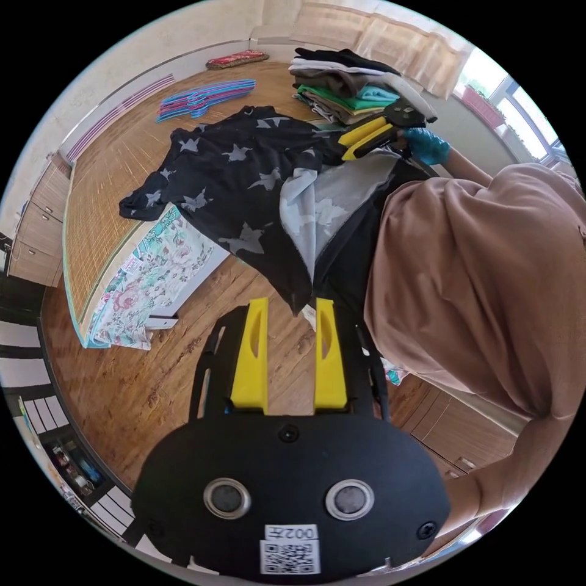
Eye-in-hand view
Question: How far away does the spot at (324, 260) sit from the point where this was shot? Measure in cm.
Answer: Its depth is about 31 cm.

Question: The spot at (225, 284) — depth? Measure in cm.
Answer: That's 110 cm.

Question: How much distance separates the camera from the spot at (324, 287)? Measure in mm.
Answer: Its depth is about 331 mm.

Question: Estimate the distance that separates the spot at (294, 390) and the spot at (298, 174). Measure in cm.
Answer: They're about 113 cm apart.

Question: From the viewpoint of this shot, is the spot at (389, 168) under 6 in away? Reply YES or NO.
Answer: NO.

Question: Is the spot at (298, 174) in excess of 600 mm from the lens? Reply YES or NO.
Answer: NO.

